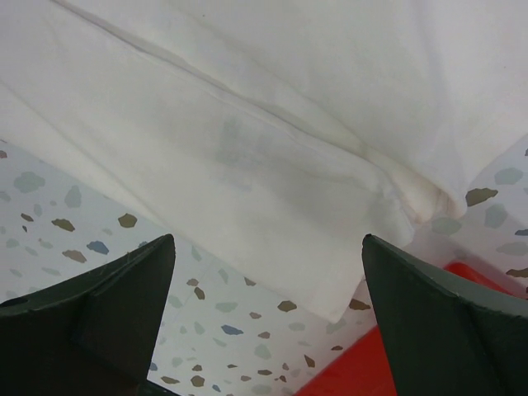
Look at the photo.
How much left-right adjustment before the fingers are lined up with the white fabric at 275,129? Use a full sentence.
For the fingers to line up with the white fabric at 275,129, the hand should shift 0.5 cm right.

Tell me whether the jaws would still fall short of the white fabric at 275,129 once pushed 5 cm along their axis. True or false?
True.

